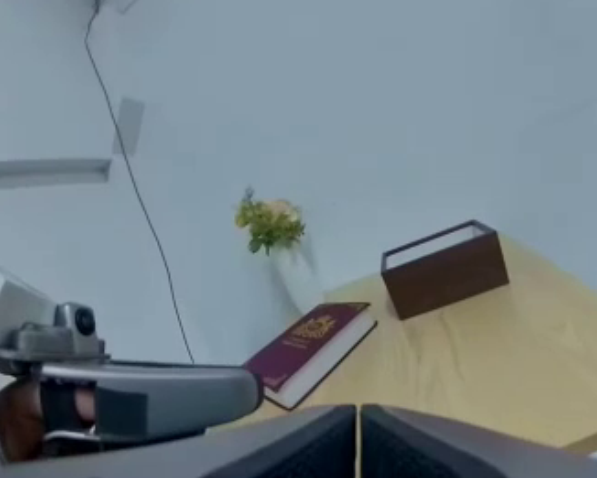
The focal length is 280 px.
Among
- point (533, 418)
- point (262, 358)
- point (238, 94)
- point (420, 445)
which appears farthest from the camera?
point (238, 94)

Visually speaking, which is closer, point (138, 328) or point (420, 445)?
point (420, 445)

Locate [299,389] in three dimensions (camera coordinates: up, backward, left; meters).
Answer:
(-0.212, -0.359, 0.004)

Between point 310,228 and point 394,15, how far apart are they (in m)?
0.633

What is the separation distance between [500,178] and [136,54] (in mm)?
1342

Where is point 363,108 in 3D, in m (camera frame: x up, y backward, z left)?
(0.346, -0.685, -0.160)

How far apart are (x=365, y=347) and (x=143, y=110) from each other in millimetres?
1094

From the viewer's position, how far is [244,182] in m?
0.845

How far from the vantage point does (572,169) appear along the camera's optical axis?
0.492 m

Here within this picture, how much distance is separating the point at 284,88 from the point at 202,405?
0.822 m

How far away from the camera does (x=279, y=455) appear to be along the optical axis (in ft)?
0.197

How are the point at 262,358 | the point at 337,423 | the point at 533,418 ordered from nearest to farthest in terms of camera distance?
1. the point at 337,423
2. the point at 533,418
3. the point at 262,358

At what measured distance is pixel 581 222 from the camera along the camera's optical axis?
0.496 m

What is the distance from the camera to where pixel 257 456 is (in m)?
0.059

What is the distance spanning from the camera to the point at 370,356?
382 millimetres

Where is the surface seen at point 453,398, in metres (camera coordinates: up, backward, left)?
(-0.166, -0.228, -0.156)

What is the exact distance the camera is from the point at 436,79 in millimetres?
602

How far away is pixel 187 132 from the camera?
0.904 metres

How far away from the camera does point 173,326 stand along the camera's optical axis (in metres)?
0.979

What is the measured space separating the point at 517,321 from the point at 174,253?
1022 millimetres

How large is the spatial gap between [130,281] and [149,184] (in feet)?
1.152

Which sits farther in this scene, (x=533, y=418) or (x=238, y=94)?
(x=238, y=94)

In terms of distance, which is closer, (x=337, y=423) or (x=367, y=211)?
(x=337, y=423)
